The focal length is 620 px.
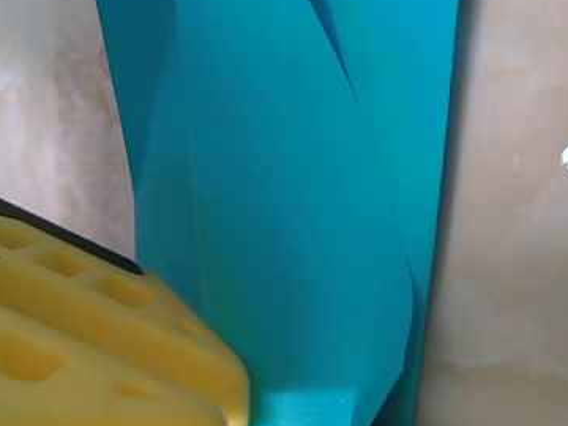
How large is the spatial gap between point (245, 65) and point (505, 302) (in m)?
0.052

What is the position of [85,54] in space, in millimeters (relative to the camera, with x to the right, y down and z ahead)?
(-53, -43, 175)

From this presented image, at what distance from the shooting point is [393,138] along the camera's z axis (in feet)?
0.269

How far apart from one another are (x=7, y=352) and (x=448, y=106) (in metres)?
0.067

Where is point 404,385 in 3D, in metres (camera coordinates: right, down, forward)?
(0.017, 0.024, 0.086)

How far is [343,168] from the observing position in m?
0.088

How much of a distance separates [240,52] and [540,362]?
62 millimetres

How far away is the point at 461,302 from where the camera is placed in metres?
0.080

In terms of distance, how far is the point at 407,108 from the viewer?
80 mm

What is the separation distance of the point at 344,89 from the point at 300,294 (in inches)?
1.26

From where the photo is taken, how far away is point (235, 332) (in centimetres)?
11.0

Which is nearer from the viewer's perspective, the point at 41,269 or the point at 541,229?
the point at 541,229

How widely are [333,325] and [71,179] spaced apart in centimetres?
12.2

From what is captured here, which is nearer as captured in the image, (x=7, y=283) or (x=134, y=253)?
(x=7, y=283)

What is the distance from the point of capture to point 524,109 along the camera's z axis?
0.071 m

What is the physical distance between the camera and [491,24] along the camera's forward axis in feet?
0.243

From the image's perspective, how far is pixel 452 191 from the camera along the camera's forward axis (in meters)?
0.080

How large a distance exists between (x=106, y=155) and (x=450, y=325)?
0.115 m

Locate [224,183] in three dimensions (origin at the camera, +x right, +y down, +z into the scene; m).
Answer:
(-0.010, -0.005, 0.105)

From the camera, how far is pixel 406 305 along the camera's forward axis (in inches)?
3.28

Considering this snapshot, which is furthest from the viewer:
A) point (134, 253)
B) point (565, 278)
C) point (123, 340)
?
point (134, 253)

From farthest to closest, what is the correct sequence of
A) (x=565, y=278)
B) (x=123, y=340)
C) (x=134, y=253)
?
(x=134, y=253) → (x=123, y=340) → (x=565, y=278)

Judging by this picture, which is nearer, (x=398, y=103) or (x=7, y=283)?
(x=398, y=103)
